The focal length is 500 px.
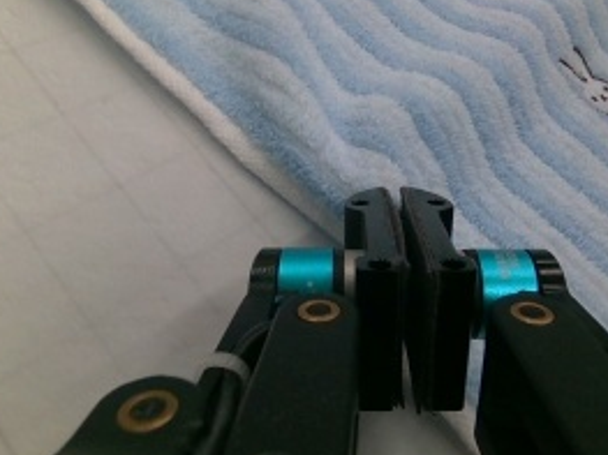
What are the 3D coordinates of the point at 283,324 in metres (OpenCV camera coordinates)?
(-0.003, 0.013, 0.067)

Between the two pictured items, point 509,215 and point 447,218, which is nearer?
point 447,218

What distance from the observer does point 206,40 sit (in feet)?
0.446

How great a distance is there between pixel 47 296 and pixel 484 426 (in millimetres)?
80

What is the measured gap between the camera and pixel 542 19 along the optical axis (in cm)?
17.7

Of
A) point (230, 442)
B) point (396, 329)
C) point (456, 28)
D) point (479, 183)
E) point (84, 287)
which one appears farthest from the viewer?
point (456, 28)

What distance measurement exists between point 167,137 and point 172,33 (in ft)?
0.109

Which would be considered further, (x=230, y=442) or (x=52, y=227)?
(x=52, y=227)

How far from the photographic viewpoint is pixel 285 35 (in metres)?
0.138

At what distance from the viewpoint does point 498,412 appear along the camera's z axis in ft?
0.232

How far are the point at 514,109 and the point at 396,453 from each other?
0.345 feet

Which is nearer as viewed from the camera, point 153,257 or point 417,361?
point 417,361

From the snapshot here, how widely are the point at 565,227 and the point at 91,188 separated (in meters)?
0.112

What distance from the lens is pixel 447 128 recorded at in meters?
0.127

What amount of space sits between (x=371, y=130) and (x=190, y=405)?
0.082 meters

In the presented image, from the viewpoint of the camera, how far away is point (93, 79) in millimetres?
125

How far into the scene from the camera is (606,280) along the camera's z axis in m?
0.115

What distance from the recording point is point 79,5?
0.447 ft

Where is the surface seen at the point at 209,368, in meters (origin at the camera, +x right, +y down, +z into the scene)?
(-0.012, 0.018, 0.064)

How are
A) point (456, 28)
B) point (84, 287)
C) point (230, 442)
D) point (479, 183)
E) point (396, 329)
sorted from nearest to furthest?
point (230, 442) → point (396, 329) → point (84, 287) → point (479, 183) → point (456, 28)

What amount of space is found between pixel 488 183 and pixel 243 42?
0.076 meters

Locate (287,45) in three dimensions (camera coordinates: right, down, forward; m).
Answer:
(-0.004, -0.050, 0.137)

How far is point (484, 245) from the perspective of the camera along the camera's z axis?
0.110 meters
